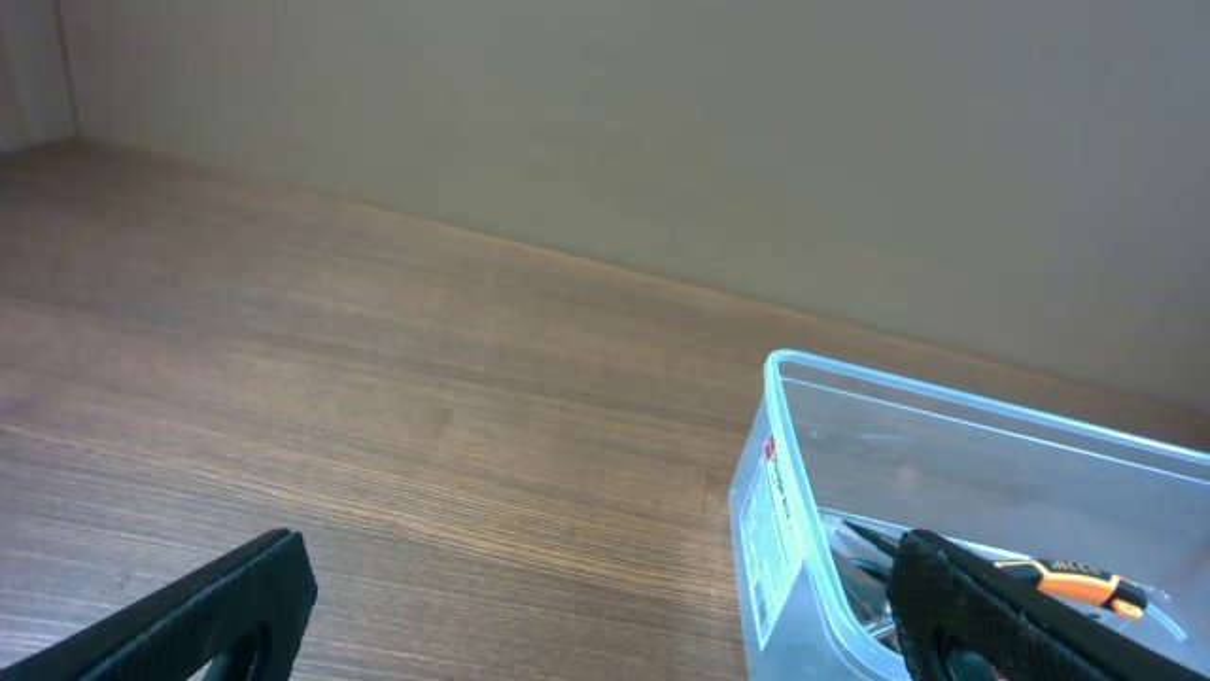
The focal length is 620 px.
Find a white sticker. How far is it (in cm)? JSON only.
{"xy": [770, 536], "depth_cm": 26.4}
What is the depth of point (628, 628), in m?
0.278
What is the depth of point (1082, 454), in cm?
34.4
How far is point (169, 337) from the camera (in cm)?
37.6
